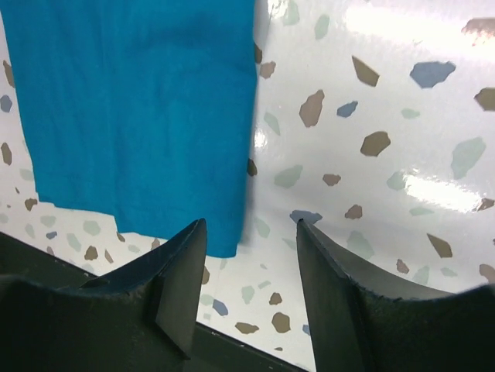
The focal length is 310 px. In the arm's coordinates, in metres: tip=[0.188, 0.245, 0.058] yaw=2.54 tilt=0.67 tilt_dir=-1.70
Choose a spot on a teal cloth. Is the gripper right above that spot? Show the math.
Teal cloth: at (136, 89)
Spot straight below the gripper: (278, 198)
Gap right in the image ≈ -0.095 m
Gap up in the image ≈ 0.067 m
Image right, in the arm's axes = (cos(yaw), sin(yaw)) = (cos(2.54), sin(2.54)) = (-0.824, 0.566)
Image up, in the arm's axes = (-sin(yaw), cos(yaw)) = (-0.566, -0.824)
Move = gap right × image right + gap up × image up = -0.095 × (-0.824, 0.566) + 0.067 × (-0.566, -0.824) = (0.040, -0.109) m
New position = tip + move = (0.188, 0.245) + (0.040, -0.109) = (0.228, 0.136) m
Distance to move = √(0.040² + (-0.109)²) = 0.116 m
Lined up (within 0.02 m)? 0.116 ≥ 0.02, so no
